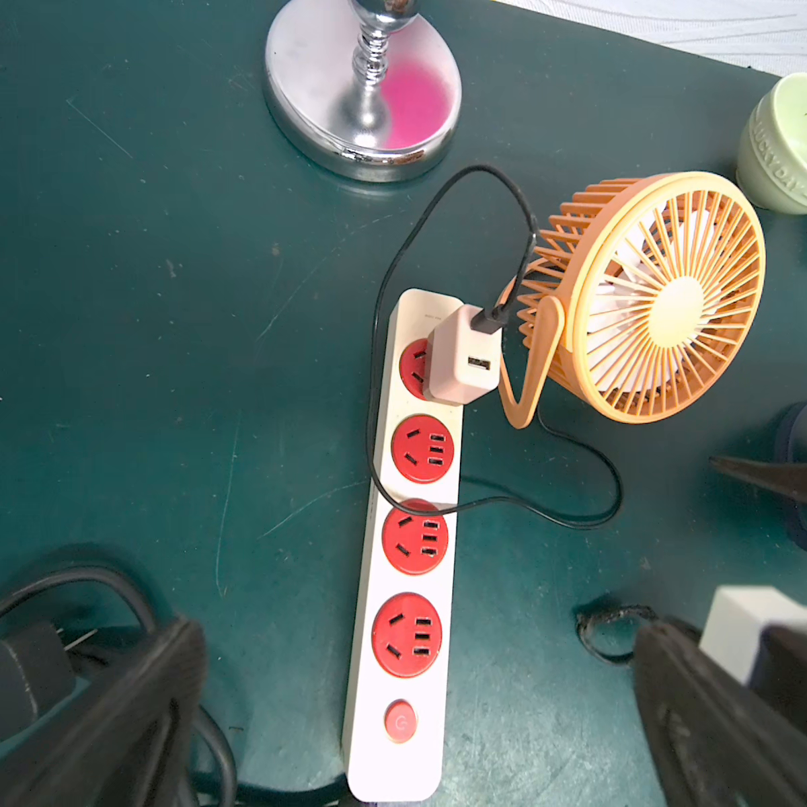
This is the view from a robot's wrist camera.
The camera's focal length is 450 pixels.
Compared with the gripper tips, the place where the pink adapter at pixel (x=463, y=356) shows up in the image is higher.
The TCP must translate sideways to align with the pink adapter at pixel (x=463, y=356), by 2.1 centimeters to the right.
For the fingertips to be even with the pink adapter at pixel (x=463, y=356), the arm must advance 14.2 centimeters.
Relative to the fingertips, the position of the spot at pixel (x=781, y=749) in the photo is lower.
